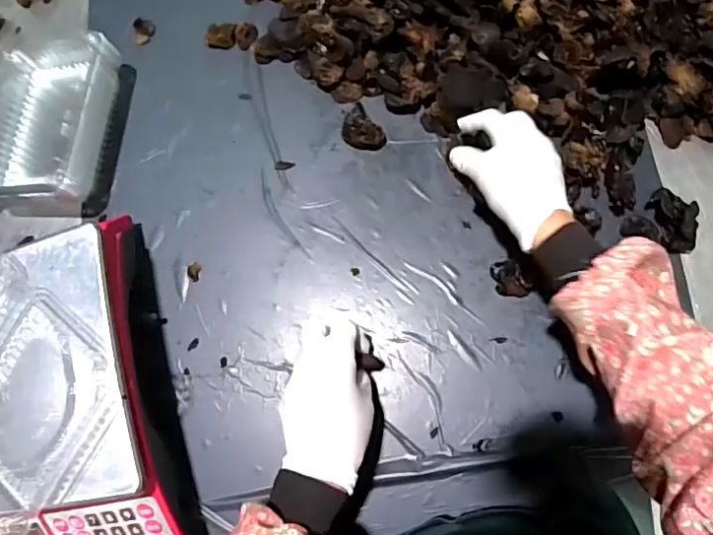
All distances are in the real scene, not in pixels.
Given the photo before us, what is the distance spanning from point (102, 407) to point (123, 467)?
0.159 feet

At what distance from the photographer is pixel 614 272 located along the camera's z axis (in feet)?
1.209

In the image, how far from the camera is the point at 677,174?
53.8 centimetres

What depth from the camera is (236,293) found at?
1.783 ft

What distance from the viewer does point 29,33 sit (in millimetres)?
624

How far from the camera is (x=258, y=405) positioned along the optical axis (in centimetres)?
52.3

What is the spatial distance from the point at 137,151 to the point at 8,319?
0.746 feet

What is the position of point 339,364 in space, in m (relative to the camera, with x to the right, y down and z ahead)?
(-0.014, 0.073, 0.455)

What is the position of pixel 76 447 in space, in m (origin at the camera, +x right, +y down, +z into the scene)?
(-0.221, 0.136, 0.420)

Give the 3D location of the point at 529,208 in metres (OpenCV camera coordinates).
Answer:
(0.126, -0.044, 0.427)

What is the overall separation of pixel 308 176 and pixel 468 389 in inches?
9.62

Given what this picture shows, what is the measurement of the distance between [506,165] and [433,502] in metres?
0.291

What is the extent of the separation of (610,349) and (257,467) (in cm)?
32.0

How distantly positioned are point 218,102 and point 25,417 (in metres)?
0.351

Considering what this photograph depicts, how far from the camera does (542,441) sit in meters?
0.494

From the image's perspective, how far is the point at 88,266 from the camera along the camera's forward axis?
453 mm

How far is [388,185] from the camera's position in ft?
1.822

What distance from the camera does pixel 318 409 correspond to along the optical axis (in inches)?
17.53
